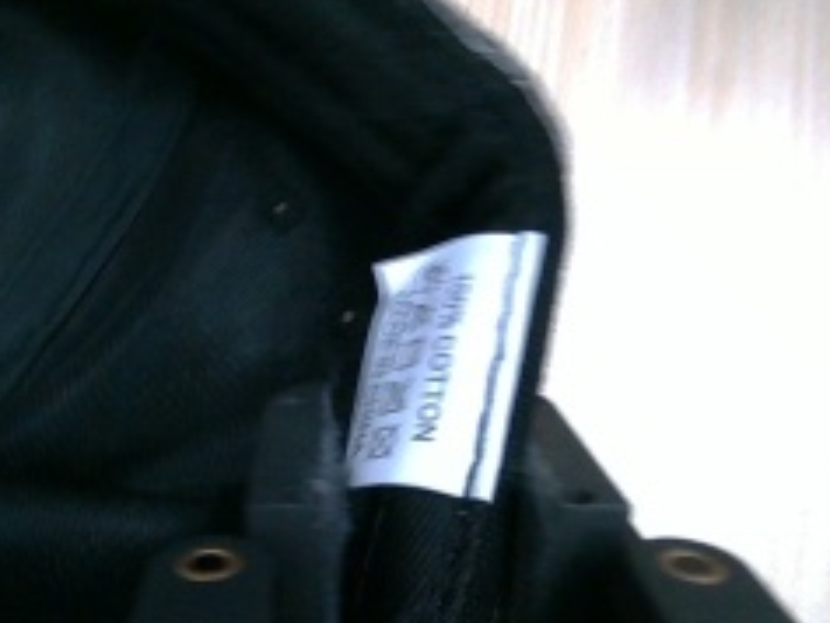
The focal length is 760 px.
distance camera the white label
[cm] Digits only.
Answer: 8.8
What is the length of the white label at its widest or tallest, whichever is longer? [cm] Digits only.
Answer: 3.0
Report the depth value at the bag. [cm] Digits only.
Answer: 14.5
